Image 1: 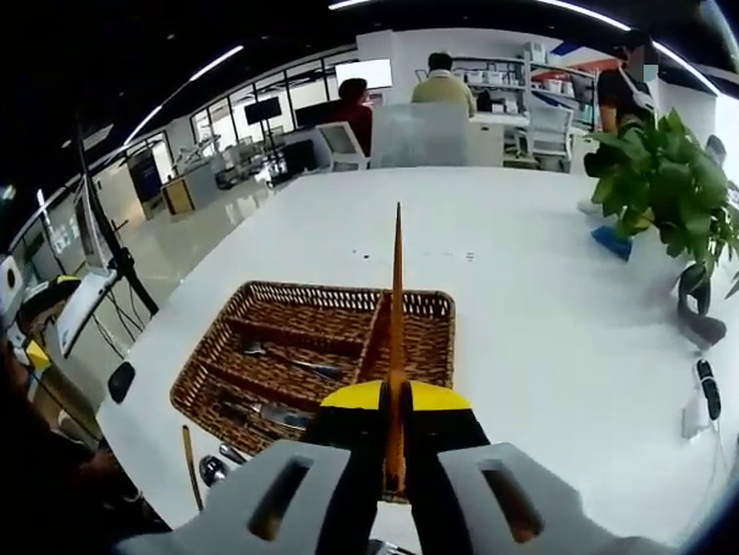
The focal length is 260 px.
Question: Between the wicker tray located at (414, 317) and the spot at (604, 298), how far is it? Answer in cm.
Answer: 34.5 cm

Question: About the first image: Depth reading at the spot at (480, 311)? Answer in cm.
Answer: 36.4 cm

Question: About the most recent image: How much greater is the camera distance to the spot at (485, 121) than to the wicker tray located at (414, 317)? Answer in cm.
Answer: 173.8 cm

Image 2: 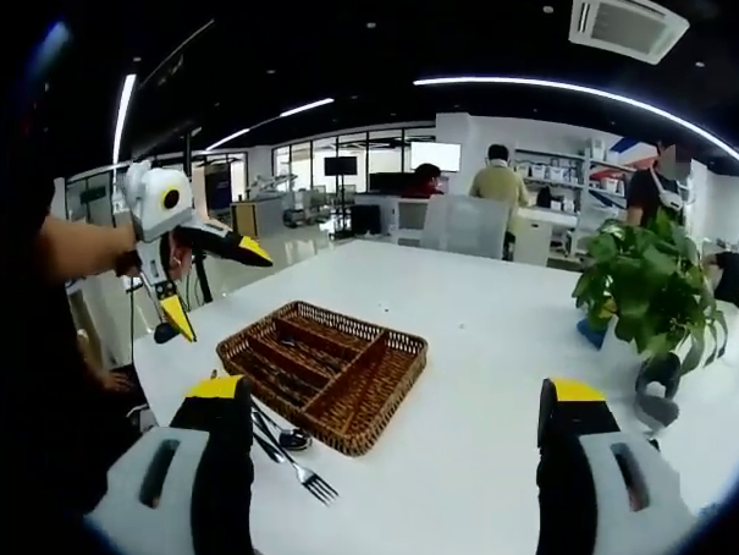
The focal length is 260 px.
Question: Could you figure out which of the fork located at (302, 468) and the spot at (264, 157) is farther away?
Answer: the spot at (264, 157)

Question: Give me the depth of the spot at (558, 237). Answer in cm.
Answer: 264.4 cm

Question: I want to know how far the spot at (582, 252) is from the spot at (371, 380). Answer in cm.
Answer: 269.0 cm

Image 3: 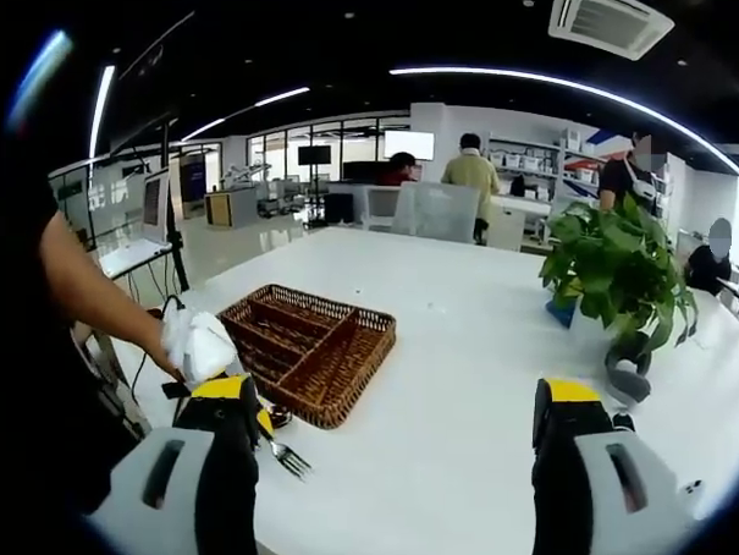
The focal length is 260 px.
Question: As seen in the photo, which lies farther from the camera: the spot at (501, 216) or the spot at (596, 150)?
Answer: the spot at (596, 150)

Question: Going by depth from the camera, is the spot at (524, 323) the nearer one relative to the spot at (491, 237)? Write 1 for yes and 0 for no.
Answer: 1

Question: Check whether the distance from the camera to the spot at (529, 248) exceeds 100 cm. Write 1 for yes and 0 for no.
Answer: 1

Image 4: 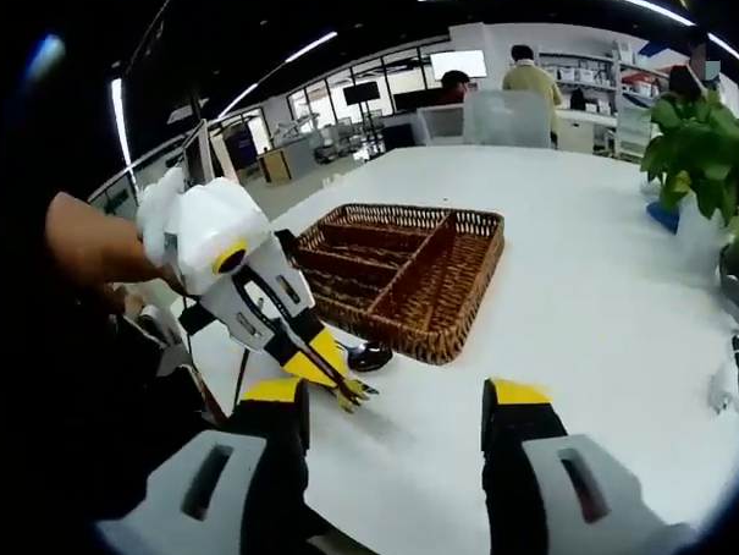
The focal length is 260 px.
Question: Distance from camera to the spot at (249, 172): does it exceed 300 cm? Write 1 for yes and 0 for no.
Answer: 1

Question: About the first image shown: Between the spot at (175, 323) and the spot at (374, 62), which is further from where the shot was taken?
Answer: the spot at (374, 62)

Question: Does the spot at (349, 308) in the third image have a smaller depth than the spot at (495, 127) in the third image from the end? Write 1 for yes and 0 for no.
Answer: 1

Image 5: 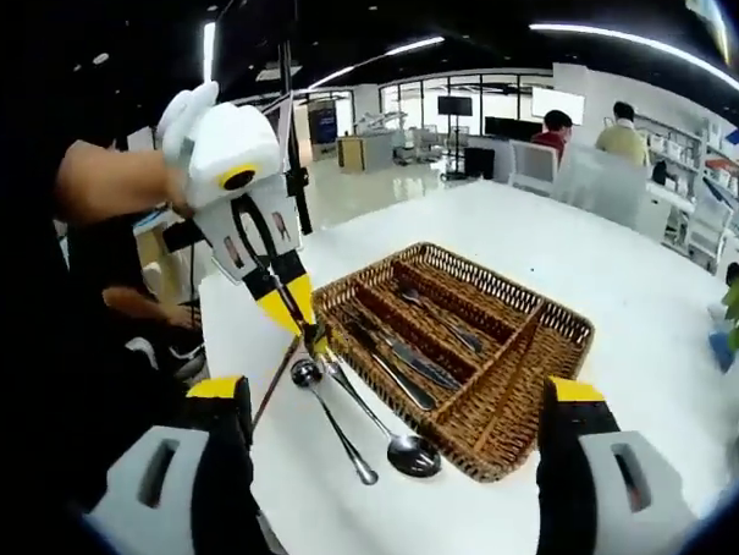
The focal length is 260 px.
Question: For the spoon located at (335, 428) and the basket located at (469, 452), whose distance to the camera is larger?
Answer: the spoon

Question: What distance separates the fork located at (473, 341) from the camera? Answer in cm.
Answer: 32.8 cm

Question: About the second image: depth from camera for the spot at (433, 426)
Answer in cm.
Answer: 34.3 cm

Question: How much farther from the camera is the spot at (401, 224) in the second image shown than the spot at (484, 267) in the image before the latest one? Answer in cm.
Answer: 187.1 cm

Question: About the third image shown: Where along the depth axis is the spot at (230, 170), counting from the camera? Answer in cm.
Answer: 498.6 cm

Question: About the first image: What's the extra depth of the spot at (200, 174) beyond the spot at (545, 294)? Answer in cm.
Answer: 352.7 cm

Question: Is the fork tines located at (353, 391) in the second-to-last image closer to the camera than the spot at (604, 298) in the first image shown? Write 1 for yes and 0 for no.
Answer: 1

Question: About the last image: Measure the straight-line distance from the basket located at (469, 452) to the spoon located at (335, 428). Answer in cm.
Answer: 15.1 cm

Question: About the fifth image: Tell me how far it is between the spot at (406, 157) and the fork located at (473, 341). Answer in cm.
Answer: 561.8 cm

